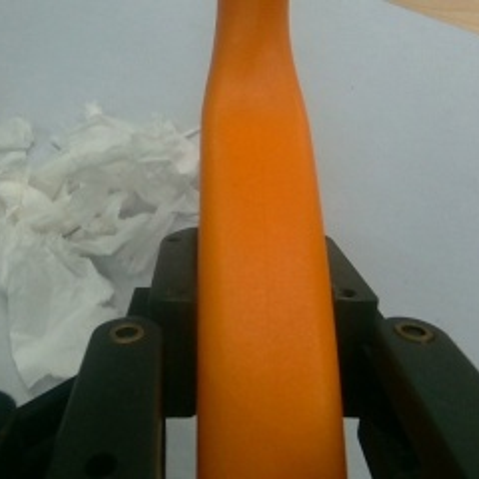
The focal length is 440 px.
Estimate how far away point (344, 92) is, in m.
0.27
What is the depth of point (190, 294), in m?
0.08
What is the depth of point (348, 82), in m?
0.28
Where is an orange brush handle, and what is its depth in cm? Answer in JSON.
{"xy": [268, 388], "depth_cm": 6.8}
